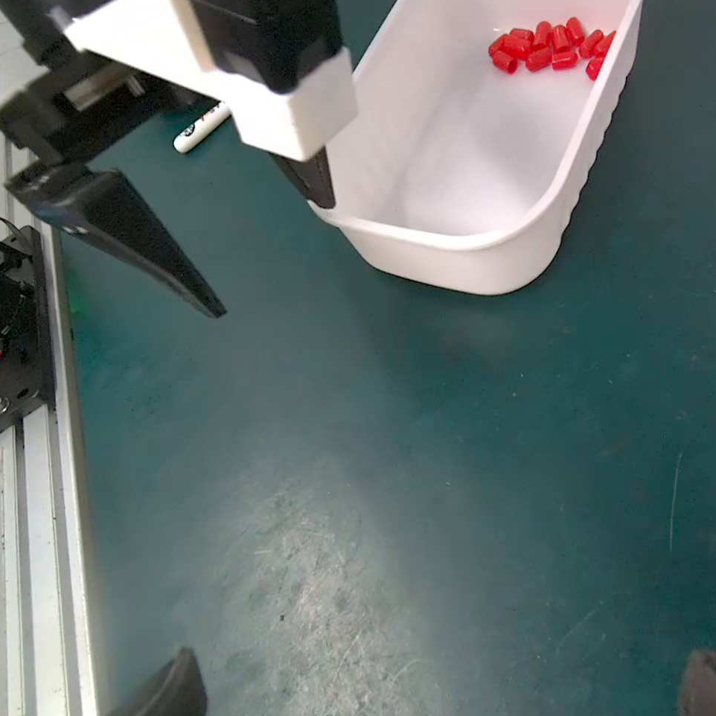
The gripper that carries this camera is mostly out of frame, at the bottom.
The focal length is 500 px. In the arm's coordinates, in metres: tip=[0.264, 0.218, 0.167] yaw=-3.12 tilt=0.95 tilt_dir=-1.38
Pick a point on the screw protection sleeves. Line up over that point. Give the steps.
Screw protection sleeves: pixel (550, 44)
Spot straight below the gripper: (515, 684)
Offset right in the picture ≈ 0.056 m
Offset up in the picture ≈ 0.405 m
Picture right, in the arm's axes = (cos(yaw), sin(yaw)) = (cos(-3.12), sin(-3.12)) = (-1.000, -0.022)
Picture up, in the arm's axes = (-sin(yaw), cos(yaw)) = (0.022, -1.000)
Move = offset right × picture right + offset up × picture up = 0.056 × (-1.000, -0.022) + 0.405 × (0.022, -1.000) = (-0.047, -0.406) m
New position = tip + move = (0.264, 0.218) + (-0.047, -0.406) = (0.217, -0.188) m
Distance to move = √((-0.047)² + (-0.406)²) = 0.409 m
Already lined up (within 0.02 m)? 0.409 ≥ 0.02, so no
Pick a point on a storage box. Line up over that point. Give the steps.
Storage box: pixel (479, 267)
Spot straight below the gripper: (515, 684)
Offset right in the picture ≈ -0.002 m
Offset up in the picture ≈ 0.194 m
Picture right, in the arm's axes = (cos(yaw), sin(yaw)) = (cos(-3.12), sin(-3.12)) = (-1.000, -0.022)
Picture up, in the arm's axes = (-sin(yaw), cos(yaw)) = (0.022, -1.000)
Move = offset right × picture right + offset up × picture up = -0.002 × (-1.000, -0.022) + 0.194 × (0.022, -1.000) = (0.006, -0.194) m
New position = tip + move = (0.264, 0.218) + (0.006, -0.194) = (0.270, 0.024) m
Distance to move = √(0.006² + (-0.194)²) = 0.194 m
Already lined up (within 0.02 m)? 0.194 ≥ 0.02, so no
